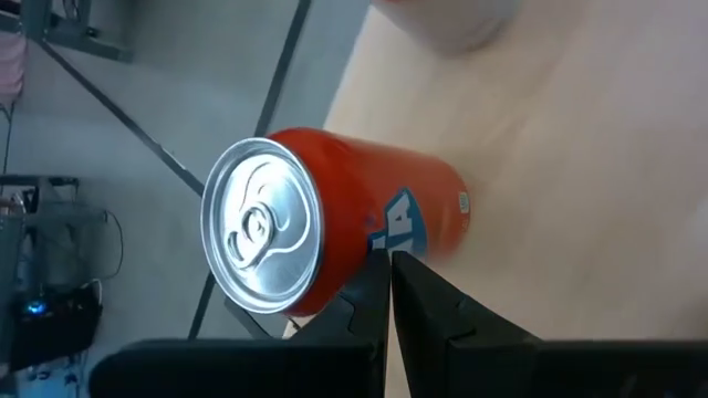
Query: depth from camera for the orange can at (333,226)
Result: around 10.6 centimetres
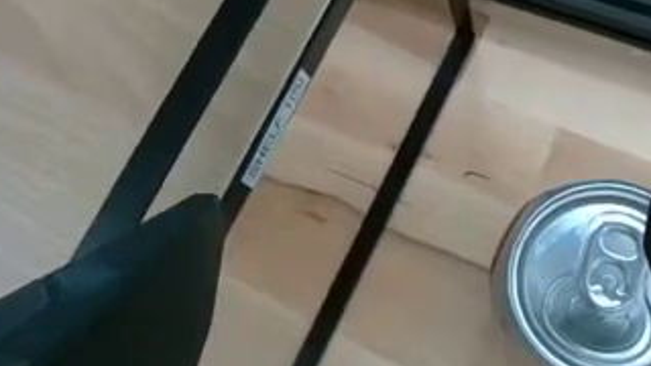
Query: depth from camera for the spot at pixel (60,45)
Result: around 21.4 centimetres
